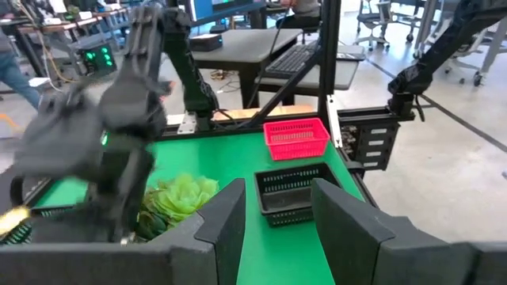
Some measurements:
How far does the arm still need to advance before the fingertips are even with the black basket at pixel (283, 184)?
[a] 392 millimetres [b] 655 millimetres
a
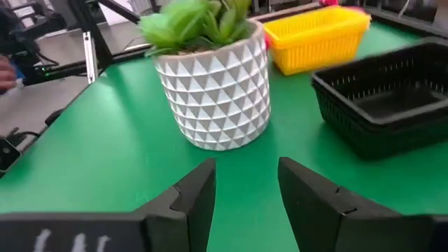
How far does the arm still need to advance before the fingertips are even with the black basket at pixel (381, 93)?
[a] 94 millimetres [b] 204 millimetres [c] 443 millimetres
b
